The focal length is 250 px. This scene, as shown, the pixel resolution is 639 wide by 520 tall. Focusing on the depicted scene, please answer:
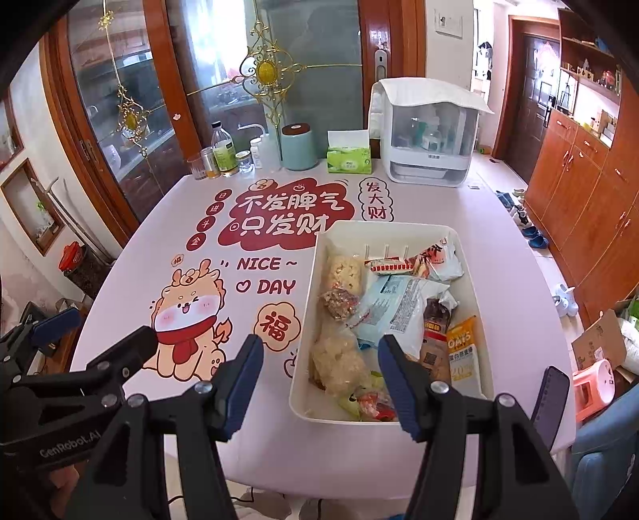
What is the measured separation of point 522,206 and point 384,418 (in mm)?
2265

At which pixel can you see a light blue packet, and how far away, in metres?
(393, 308), 0.335 metres

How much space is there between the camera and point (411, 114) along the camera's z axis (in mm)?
478

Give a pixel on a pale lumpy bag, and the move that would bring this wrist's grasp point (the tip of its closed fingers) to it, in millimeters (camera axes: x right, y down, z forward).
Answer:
(337, 360), offset (21, 73, 172)

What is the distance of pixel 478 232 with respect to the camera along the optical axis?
49.3 cm

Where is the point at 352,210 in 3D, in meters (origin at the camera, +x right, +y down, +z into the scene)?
(0.078, -0.154, 0.565)

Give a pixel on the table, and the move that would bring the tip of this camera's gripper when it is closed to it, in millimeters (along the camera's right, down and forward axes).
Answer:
(499,224), offset (469, -169, 376)

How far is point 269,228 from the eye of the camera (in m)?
0.552

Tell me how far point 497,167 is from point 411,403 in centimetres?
324.9

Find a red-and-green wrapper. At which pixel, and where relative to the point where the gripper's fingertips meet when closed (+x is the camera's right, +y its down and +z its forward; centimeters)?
(371,404), offset (5.6, 10.7, 11.1)

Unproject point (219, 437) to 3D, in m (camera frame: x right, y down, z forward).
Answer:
(-0.034, 0.055, 0.064)

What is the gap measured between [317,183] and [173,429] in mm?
673

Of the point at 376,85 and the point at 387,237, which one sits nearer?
the point at 387,237

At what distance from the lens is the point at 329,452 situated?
26.7 cm

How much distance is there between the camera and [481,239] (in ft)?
1.565

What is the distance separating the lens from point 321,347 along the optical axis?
318 mm

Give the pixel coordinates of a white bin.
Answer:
(308, 320)

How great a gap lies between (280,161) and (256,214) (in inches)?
9.96

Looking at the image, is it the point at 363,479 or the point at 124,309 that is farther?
the point at 124,309

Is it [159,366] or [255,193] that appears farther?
[255,193]

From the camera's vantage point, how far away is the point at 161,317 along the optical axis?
1.378ft

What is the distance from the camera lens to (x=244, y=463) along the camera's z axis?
10.19 inches
